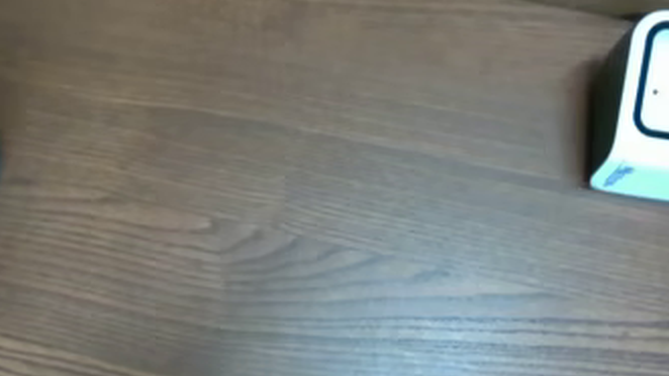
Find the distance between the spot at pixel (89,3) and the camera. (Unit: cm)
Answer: 56.4
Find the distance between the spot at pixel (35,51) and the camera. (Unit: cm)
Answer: 54.5
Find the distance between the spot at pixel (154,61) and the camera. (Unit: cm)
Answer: 55.0
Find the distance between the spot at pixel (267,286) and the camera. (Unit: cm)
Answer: 49.7
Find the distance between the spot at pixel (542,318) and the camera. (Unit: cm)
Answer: 50.5
